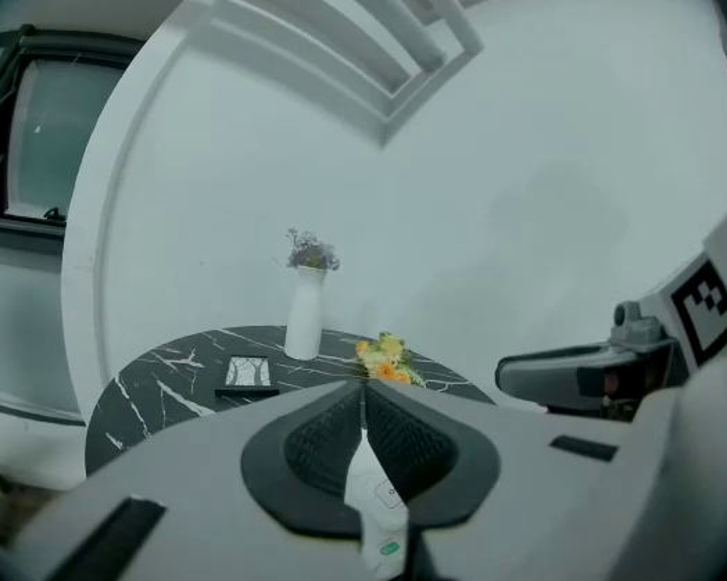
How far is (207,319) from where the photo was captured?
0.56 m

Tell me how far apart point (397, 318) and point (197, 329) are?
0.69 meters

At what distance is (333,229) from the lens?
2.719ft

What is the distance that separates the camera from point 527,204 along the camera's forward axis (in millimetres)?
466

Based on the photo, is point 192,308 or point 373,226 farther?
point 373,226

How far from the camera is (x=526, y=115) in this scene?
432 mm

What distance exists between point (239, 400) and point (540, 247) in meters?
0.75

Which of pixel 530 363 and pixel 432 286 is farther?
pixel 432 286

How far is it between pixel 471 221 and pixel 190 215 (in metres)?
0.85

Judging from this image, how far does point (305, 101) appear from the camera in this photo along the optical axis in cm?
62.3

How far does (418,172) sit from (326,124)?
42.6 cm

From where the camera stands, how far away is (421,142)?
2.446 feet

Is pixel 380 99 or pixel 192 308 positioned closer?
pixel 192 308

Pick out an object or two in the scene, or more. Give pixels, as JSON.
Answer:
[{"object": "pack", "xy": [376, 495]}]

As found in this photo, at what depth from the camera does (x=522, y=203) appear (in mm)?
478

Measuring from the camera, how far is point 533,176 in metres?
0.45

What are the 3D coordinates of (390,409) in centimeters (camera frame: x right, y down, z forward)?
(1.2, 5.1, 8.3)

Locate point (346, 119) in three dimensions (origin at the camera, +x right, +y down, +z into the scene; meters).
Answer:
(-0.076, -0.748, 0.757)
